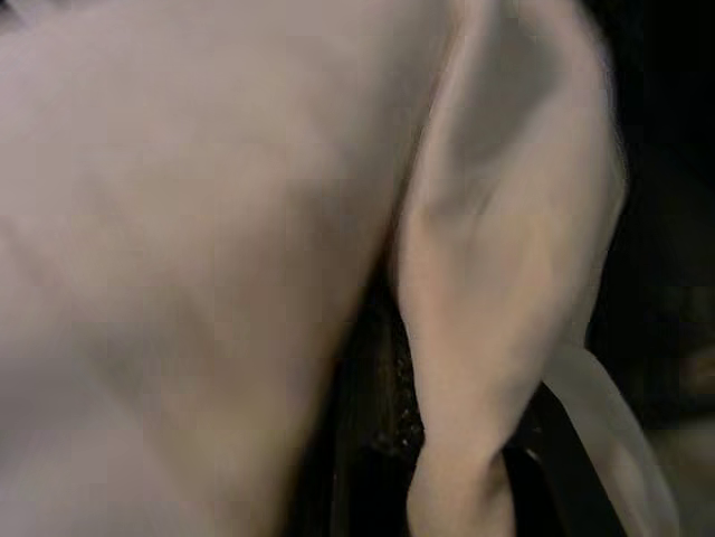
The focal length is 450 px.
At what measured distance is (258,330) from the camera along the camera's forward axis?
0.207 feet

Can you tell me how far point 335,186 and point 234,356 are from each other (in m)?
0.032

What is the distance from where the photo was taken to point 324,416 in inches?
2.55

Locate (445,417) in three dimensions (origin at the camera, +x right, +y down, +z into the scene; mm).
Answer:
(12, 20, 61)

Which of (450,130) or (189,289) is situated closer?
(189,289)

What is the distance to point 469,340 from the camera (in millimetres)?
65

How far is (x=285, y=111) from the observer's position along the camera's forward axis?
0.085 m

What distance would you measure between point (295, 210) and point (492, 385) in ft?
0.127

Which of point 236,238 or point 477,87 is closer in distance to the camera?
point 236,238

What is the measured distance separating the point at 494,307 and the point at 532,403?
0.015 meters

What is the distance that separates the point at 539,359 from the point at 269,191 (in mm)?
48

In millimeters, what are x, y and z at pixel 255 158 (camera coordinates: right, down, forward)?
(-17, -18, 77)

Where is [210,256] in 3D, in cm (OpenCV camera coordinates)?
(-2.1, -0.1, 6.6)

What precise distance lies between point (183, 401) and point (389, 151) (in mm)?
56

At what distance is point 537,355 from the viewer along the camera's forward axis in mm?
66

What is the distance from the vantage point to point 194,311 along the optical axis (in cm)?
6.3

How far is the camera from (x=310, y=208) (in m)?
0.072

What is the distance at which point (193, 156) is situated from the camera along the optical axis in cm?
7.8

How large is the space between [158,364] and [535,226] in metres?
0.065

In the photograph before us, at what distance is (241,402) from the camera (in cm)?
6.1

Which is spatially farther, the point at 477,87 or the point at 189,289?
the point at 477,87
